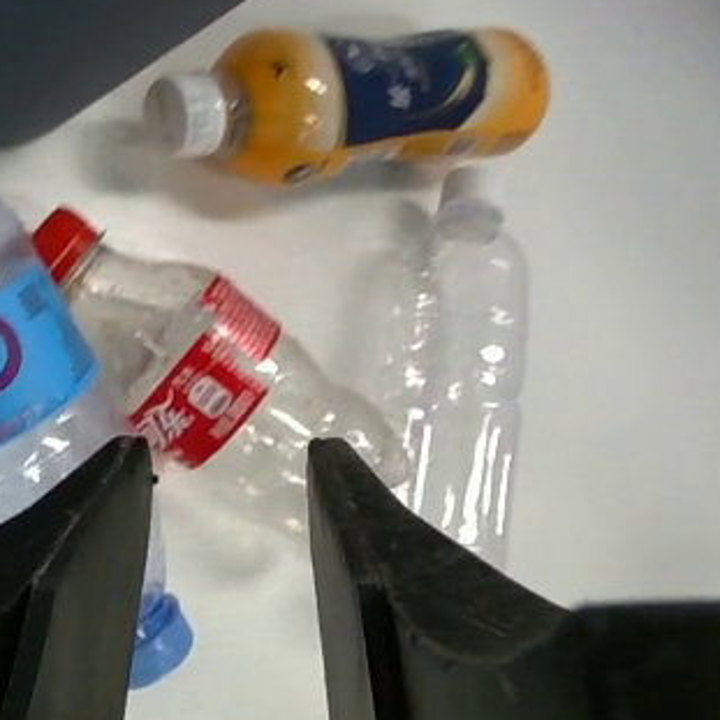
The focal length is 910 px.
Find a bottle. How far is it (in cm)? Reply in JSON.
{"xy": [292, 107], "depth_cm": 34.0}
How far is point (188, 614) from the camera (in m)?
0.338
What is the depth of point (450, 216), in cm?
42.8
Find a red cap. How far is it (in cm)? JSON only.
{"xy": [65, 237], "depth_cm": 30.1}
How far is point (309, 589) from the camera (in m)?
0.374
